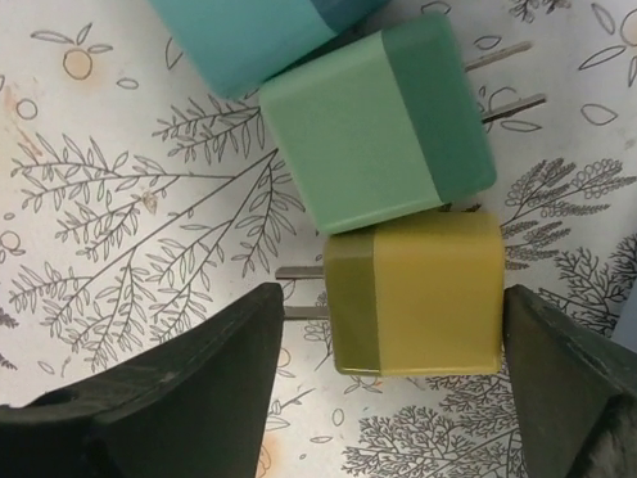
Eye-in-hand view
Operator: Check which of point (251, 324) and point (191, 228) is farther from the camera.
Robot: point (191, 228)
Operator: How far away from the viewer does point (352, 246) sit, in centimeters? Round it. Don't use digits.
Robot: thirteen centimetres
Operator: Less than 20 centimetres from the camera: is that where point (628, 139) is?
Robot: yep
